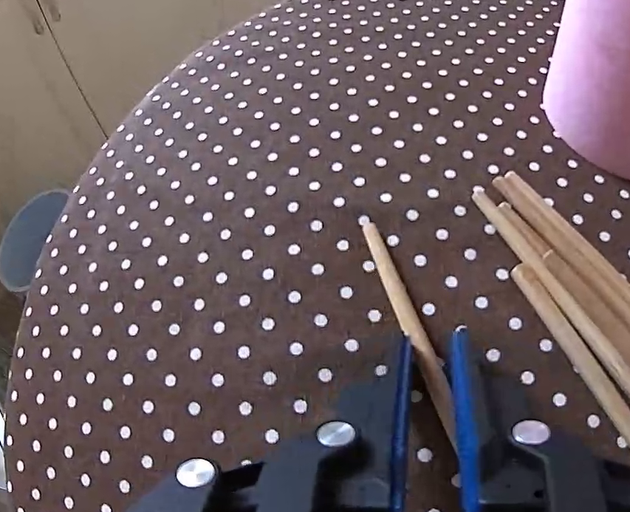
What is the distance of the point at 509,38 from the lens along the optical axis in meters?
0.230

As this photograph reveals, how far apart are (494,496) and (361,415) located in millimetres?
33

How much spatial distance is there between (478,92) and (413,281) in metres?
0.112

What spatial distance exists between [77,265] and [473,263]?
174mm

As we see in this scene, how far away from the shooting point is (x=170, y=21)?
46.68 inches

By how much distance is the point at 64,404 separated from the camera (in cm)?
15.8

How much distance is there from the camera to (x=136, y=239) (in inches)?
7.61

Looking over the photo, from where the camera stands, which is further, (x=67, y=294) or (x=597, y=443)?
(x=67, y=294)

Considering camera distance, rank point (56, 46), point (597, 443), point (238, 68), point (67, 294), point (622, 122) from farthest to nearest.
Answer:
point (56, 46) → point (238, 68) → point (67, 294) → point (622, 122) → point (597, 443)

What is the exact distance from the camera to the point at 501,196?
17.3 centimetres

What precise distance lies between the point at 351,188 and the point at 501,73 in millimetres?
110

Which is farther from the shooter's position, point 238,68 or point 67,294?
point 238,68

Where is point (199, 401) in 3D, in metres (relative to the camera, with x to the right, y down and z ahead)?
(-0.043, 0.050, 0.151)

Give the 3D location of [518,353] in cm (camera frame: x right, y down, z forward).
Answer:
(6.7, 3.4, 14.0)

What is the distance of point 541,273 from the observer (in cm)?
15.0

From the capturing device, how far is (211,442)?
143mm

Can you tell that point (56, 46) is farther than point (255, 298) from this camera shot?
Yes

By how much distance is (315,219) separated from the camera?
18.2cm

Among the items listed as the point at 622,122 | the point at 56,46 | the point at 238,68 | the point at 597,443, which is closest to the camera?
the point at 597,443

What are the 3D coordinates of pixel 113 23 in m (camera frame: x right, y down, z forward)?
(-0.591, -0.603, 1.042)

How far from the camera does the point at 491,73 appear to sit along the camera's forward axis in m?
0.214

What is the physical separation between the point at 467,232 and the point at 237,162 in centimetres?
10.8
